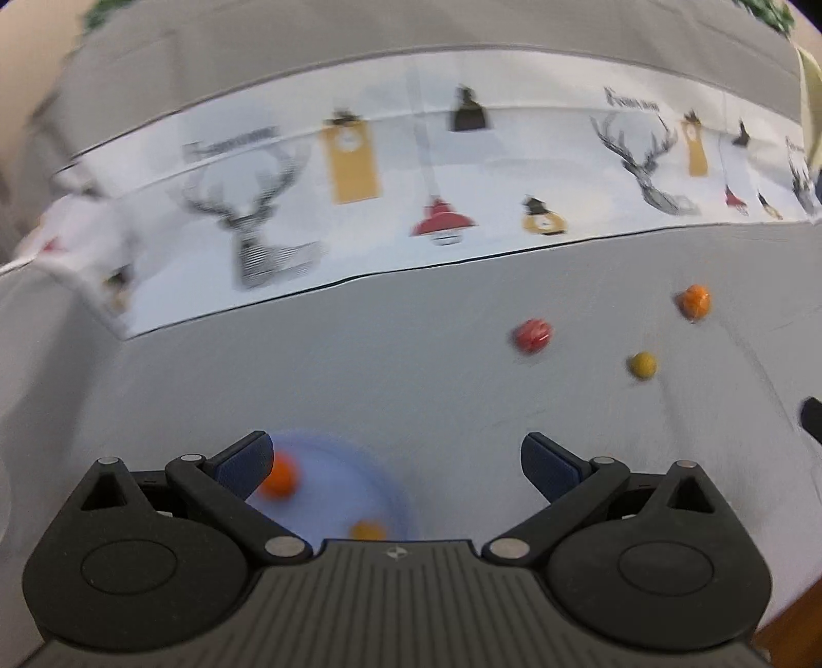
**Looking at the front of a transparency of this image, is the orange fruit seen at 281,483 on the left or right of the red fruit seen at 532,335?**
left

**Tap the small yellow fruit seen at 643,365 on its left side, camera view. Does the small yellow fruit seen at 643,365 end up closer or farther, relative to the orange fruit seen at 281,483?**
farther

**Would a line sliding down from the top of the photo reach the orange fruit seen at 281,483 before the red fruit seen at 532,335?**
no

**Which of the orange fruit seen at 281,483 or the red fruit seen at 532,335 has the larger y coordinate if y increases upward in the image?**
the red fruit

